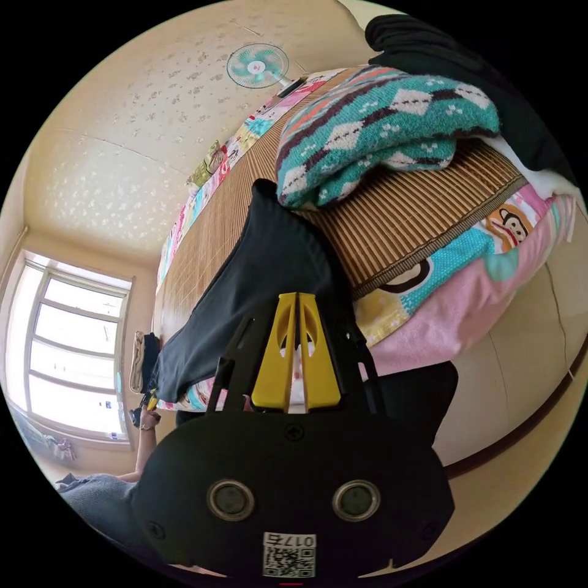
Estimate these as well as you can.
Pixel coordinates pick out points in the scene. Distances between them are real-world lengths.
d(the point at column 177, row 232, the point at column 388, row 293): 1431mm
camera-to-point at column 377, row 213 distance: 167mm
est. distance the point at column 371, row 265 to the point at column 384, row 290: 31mm
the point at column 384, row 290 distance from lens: 149mm
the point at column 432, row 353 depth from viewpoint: 125mm
